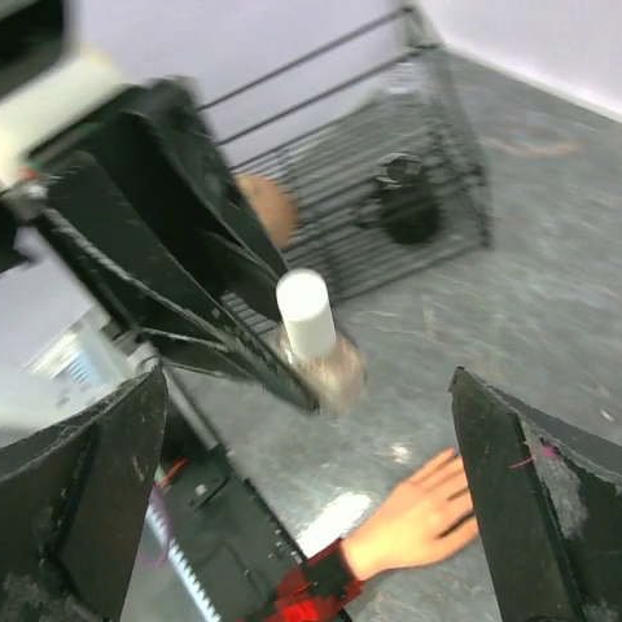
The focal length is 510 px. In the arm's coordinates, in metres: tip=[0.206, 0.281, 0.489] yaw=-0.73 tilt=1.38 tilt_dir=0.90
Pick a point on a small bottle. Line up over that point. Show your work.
Small bottle: at (323, 355)
Going straight down, the gripper lands at: (452, 532)
Error right in the picture ≈ -0.003 m
Error up in the picture ≈ 0.018 m
Picture right, in the arm's axes = (cos(yaw), sin(yaw)) = (cos(-0.73), sin(-0.73)) = (0.745, -0.667)
Picture up, in the arm's axes = (-sin(yaw), cos(yaw)) = (0.667, 0.745)
Move = error right × picture right + error up × picture up = -0.003 × (0.745, -0.667) + 0.018 × (0.667, 0.745) = (0.010, 0.015) m
Target = tip + move = (0.206, 0.281) + (0.010, 0.015) = (0.216, 0.296) m
Length of the move = √(0.010² + 0.015²) = 0.018 m
Lined up already (within 0.02 m)? 0.018 < 0.02, so yes
